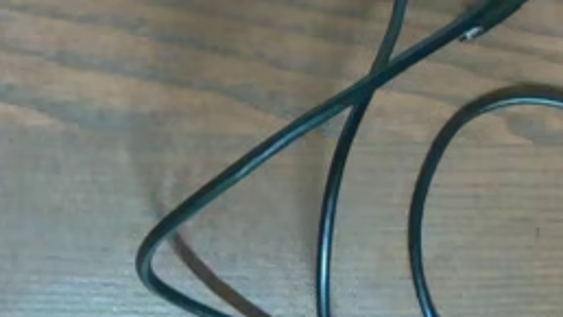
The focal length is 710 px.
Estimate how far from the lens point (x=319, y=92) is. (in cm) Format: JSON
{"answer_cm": 27.6}

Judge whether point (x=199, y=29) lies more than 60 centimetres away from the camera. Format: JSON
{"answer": false}

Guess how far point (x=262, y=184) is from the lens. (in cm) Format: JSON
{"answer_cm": 27.3}

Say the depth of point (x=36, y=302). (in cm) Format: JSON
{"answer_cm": 26.6}

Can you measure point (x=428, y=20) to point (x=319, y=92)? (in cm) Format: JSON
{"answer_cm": 5.4}

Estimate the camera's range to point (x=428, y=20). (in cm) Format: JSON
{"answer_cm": 28.1}

